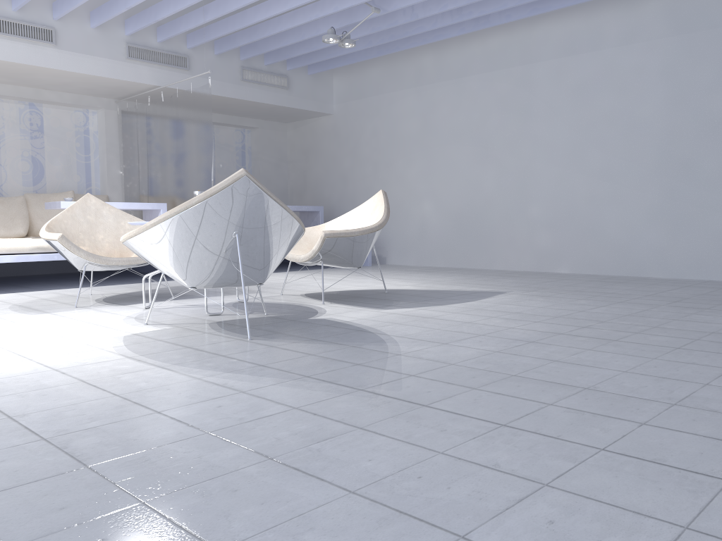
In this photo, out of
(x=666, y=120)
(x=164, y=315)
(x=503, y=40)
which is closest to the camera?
(x=164, y=315)

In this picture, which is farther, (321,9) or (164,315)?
(321,9)

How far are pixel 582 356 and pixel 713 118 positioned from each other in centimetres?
396

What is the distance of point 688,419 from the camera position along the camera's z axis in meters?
1.59

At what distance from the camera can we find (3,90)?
21.3ft

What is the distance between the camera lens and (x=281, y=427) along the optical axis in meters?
1.56

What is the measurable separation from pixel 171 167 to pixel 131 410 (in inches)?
206

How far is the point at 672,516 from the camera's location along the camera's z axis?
107 cm

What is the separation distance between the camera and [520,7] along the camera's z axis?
234 inches

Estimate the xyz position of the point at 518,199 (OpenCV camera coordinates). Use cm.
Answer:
(166, -75, 659)

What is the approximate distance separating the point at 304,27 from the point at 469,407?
5.70 m

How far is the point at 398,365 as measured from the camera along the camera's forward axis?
7.35 feet

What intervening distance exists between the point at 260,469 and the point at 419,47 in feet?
22.5

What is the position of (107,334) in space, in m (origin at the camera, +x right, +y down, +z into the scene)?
(-1.19, 0.30, 2.94)

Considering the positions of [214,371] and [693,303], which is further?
[693,303]

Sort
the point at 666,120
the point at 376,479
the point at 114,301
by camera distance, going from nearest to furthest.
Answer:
the point at 376,479
the point at 114,301
the point at 666,120

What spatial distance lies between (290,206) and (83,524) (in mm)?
6779

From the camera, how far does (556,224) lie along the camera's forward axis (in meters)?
6.31

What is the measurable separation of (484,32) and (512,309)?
4.21 m

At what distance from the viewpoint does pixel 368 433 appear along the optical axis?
1.51 metres

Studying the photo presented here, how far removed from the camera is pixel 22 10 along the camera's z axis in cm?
567

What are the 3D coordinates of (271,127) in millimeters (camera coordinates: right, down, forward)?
(-1288, -2046, 8961)

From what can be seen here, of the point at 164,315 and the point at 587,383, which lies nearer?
the point at 587,383
